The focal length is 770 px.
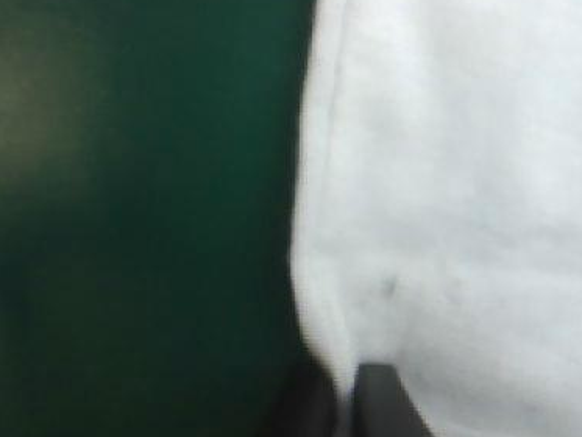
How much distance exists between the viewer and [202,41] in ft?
0.358

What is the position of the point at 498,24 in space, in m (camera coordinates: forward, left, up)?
(0.115, -0.031, 0.029)

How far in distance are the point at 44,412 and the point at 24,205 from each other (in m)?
0.032

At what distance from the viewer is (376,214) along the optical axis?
0.385 ft

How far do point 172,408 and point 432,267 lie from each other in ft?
0.149

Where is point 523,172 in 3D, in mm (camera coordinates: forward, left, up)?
(116, -36, 7)

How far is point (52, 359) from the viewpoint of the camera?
116mm

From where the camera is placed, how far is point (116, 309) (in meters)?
0.115

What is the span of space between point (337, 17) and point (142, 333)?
5.5 centimetres

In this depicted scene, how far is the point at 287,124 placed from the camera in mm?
113

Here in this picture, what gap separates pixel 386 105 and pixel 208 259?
35 millimetres

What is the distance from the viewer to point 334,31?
0.112 metres

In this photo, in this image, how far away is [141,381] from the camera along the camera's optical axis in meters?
0.118

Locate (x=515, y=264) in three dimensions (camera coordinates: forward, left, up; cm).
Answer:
(12.0, -3.5, -0.7)

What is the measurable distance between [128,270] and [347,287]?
3.3 centimetres

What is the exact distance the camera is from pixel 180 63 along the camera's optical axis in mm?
109

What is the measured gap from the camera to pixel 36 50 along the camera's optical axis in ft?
0.352

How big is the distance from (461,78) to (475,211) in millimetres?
20
